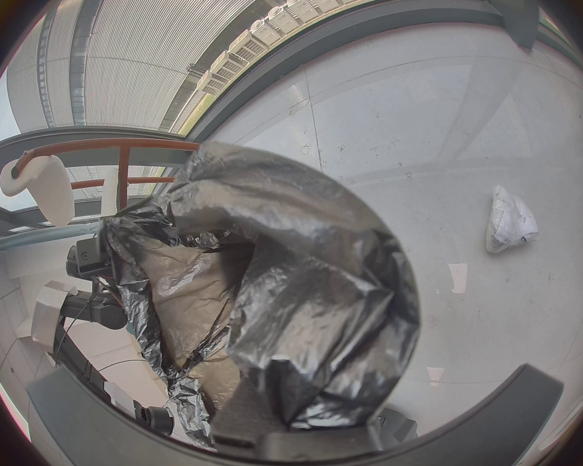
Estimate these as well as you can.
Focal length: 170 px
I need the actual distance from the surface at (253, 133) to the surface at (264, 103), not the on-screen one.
about 11 centimetres
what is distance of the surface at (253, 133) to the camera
about 51 centimetres
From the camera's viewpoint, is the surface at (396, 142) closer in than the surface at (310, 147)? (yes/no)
yes
